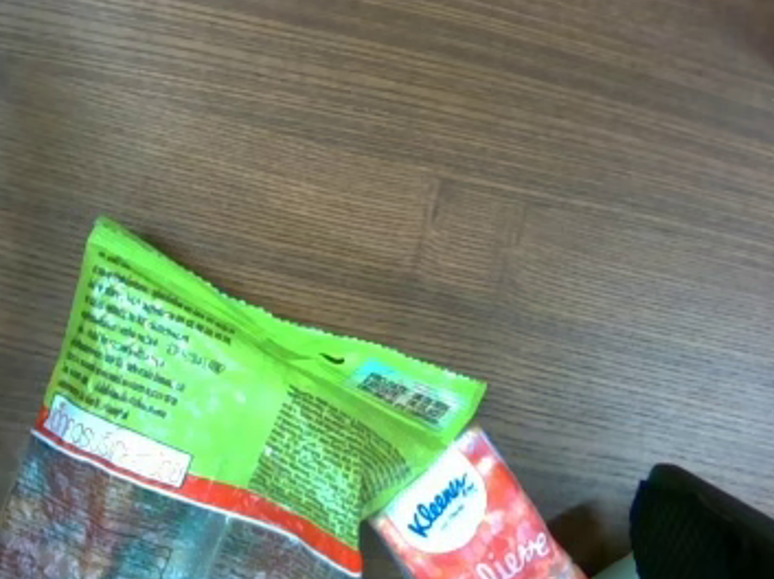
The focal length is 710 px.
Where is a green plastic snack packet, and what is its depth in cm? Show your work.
Location: (233, 430)
Edges: (34, 435), (358, 577)
Span in pixels = sqrt((358 - 34)^2 + (577 - 435)^2) = 354 px
True span: about 11.2 cm
Distance = focal length * true span / span in pixels = 710 * 11.2 / 354 = 22.5 cm
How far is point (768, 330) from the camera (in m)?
0.298
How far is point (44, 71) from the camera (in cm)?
25.5
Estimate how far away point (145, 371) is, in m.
0.223
